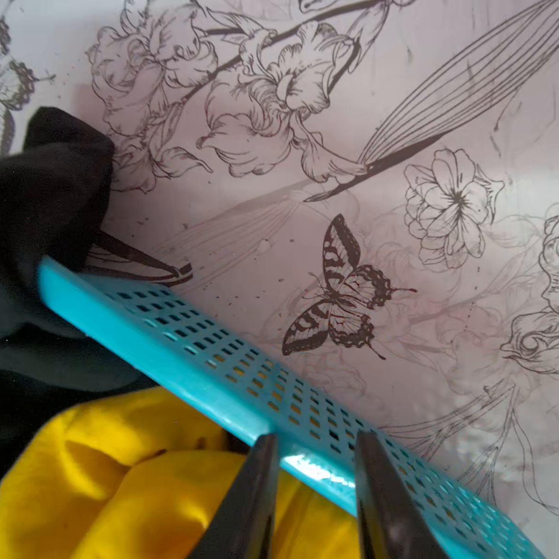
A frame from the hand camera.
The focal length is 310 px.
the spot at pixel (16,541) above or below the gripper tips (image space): Below
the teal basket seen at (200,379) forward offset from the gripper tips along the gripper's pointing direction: 0.9 cm
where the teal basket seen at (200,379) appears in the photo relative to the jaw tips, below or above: Above
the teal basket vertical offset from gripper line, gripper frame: Up by 1.9 cm
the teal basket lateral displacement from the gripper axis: Left by 3.5 cm
